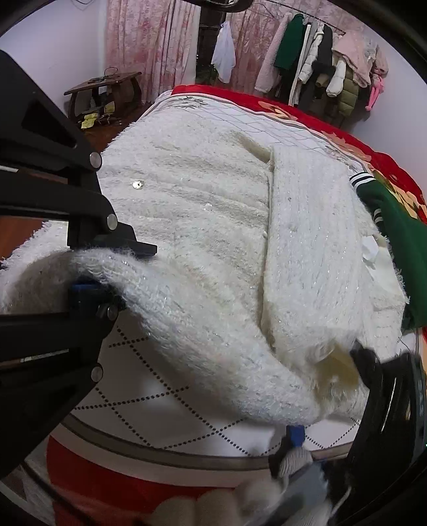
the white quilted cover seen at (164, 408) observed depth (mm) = 155
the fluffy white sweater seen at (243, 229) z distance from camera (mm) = 259
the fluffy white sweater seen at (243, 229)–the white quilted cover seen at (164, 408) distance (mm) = 229
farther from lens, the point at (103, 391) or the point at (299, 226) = point at (299, 226)
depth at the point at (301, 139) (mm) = 458
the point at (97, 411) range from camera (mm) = 139
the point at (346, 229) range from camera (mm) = 242
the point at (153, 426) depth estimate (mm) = 143
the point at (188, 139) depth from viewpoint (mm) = 317
